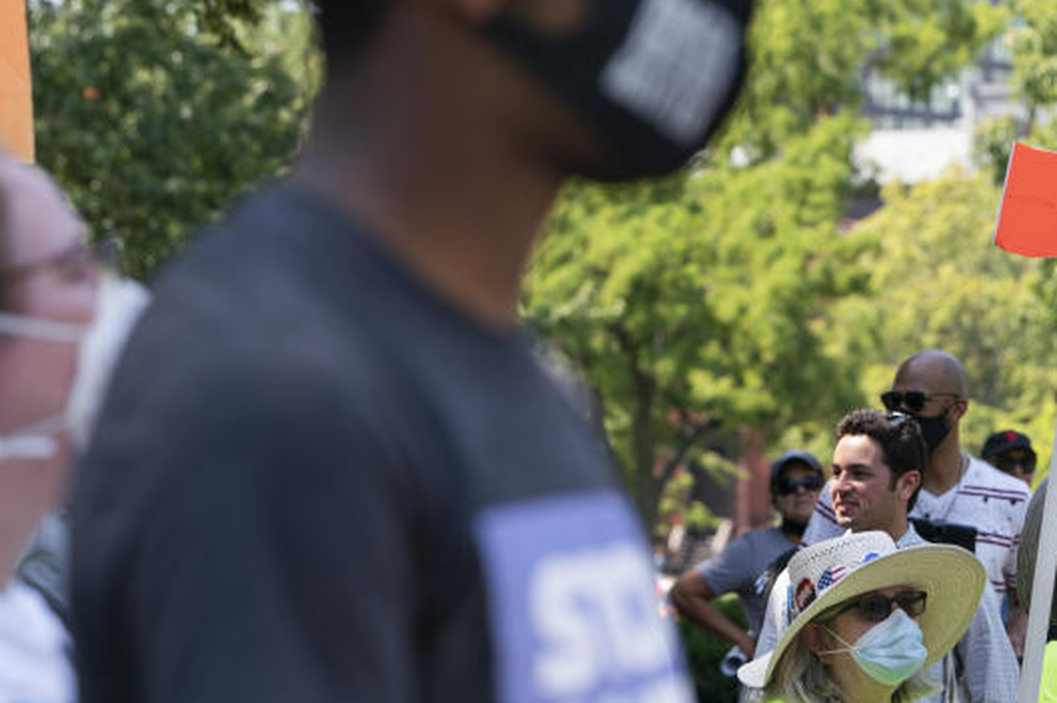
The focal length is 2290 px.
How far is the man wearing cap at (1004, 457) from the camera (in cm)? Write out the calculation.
Opposite edges: (982, 445), (1035, 472)
True size ≈ 24.1 cm
Size in pixels = √((1035 − 982)² + (472 − 445)²) = 59 px
Depth = focal length × true size / size in pixels = 2290 × 24.1 / 59 = 935.4 cm
